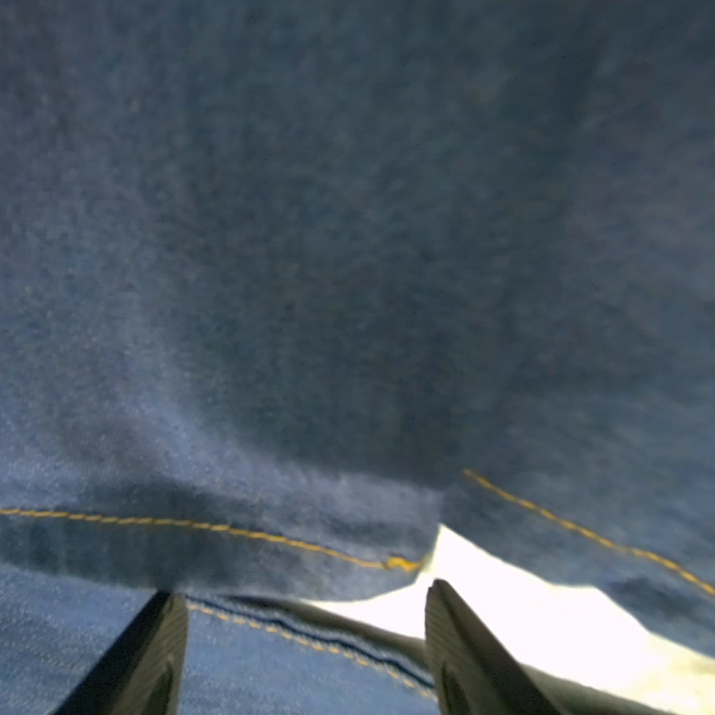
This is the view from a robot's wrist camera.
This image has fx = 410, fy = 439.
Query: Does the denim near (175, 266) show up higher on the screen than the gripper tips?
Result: Yes.
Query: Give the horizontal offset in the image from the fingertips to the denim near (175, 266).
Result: 21 millimetres to the left.
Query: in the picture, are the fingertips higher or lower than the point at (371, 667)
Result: Higher.
